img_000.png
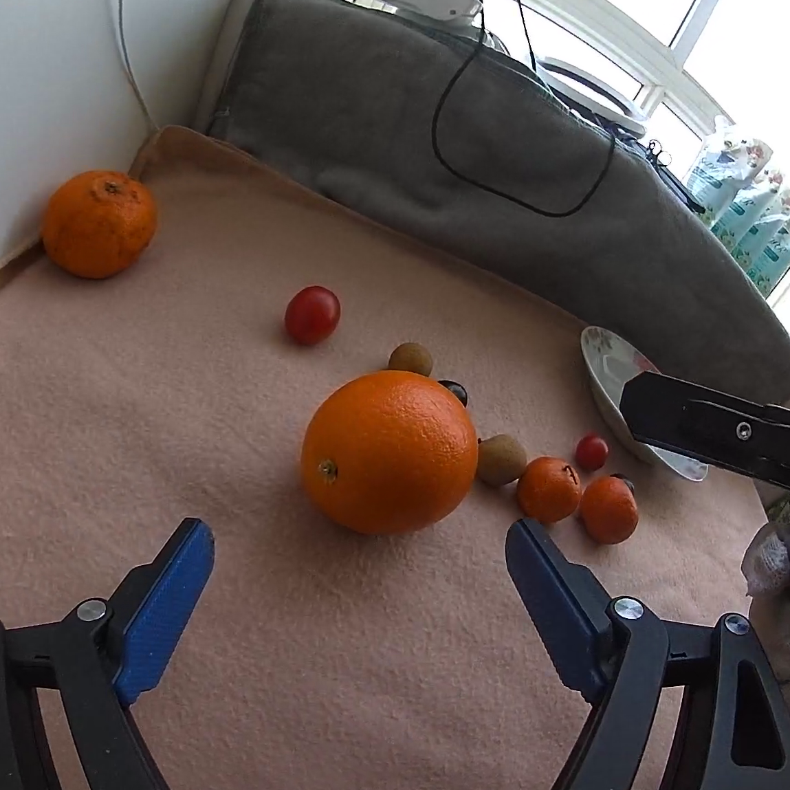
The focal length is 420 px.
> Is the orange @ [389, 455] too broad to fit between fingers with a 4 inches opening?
no
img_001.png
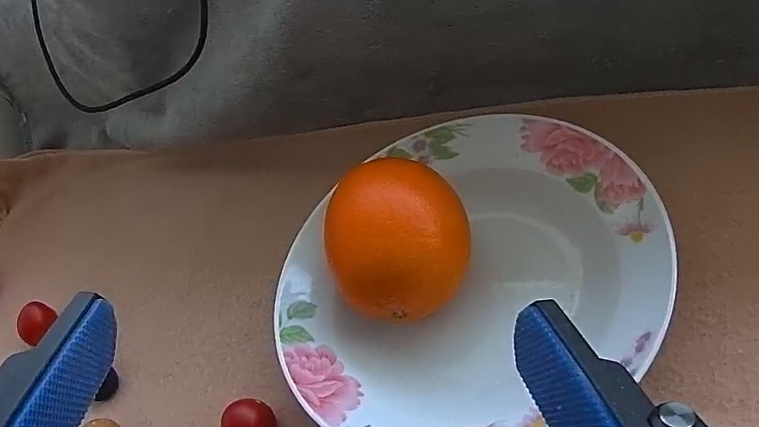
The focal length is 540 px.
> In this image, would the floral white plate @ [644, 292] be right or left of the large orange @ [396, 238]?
right
